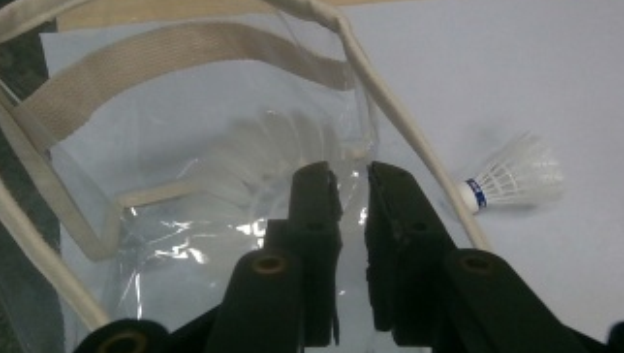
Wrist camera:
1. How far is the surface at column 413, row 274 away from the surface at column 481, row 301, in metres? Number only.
0.016
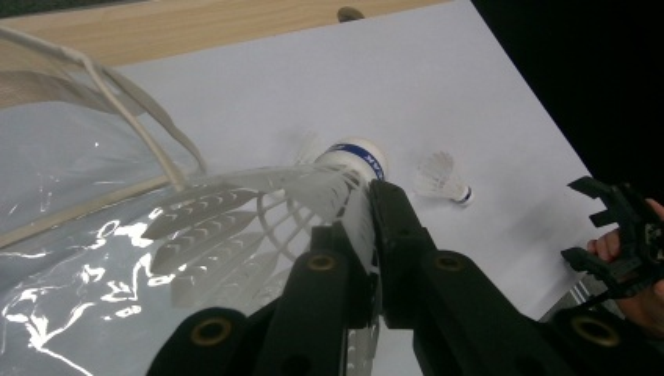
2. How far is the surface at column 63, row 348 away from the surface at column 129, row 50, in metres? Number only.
0.320
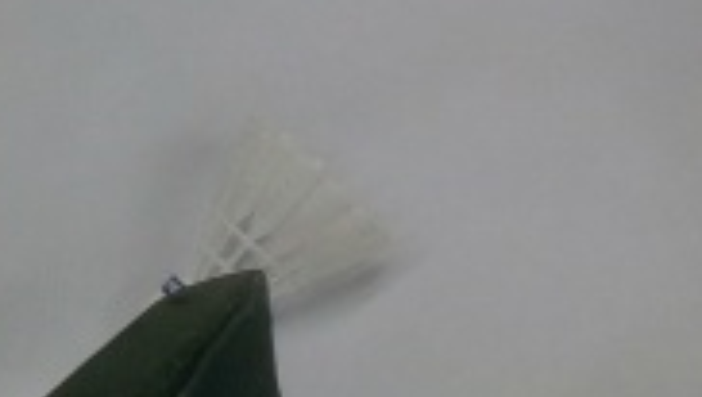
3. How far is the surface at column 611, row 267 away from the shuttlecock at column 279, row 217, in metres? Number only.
0.131
